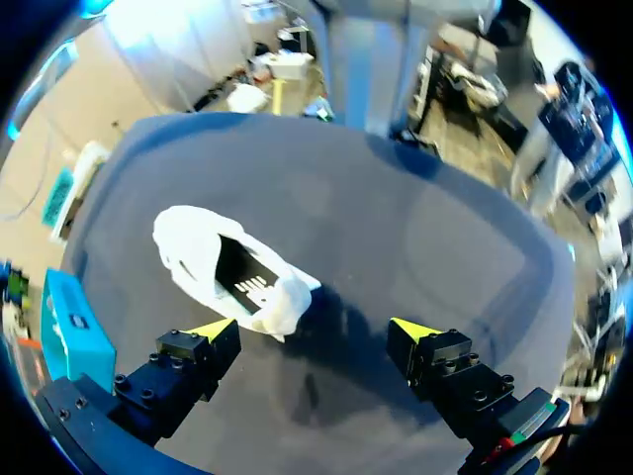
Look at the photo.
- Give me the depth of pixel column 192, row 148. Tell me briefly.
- I'd say 40 cm.
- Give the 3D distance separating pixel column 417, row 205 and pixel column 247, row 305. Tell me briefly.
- Close to 29 cm.
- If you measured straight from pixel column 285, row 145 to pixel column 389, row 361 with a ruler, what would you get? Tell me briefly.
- Best guess: 40 cm.
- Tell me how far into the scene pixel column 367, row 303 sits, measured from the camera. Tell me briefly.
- Its depth is about 26 cm.
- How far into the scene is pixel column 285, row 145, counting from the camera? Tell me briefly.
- Roughly 37 cm from the viewpoint.
